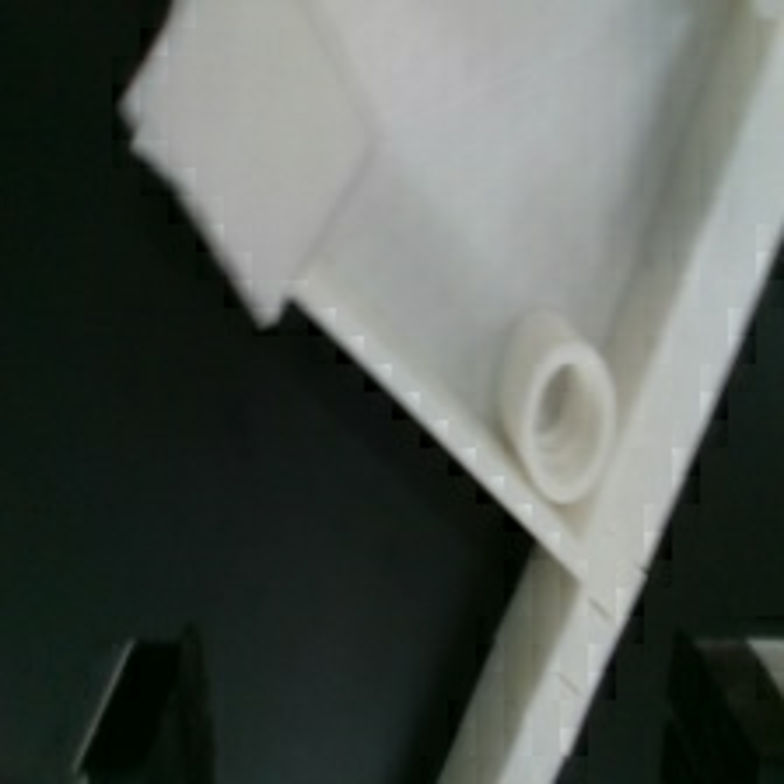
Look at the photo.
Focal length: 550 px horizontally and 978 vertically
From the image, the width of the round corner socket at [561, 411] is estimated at 3.8 cm.
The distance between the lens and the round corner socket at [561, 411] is 19.7 cm.
